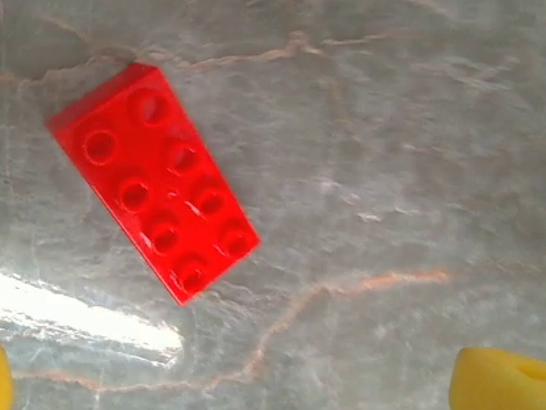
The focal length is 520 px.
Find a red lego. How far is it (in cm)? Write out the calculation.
Position in the image: (129, 136)
Endpoints: (111, 215), (206, 148)
Apparent size = sqrt((206 - 111)^2 + (215 - 148)^2) = 116 px
Actual size: about 3.1 cm
Depth = focal length * actual size / apparent size = 520 * 3.1 / 116 = 13.9 cm
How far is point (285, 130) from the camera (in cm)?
17.5
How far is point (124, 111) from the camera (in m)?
0.130
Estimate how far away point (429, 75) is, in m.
0.197
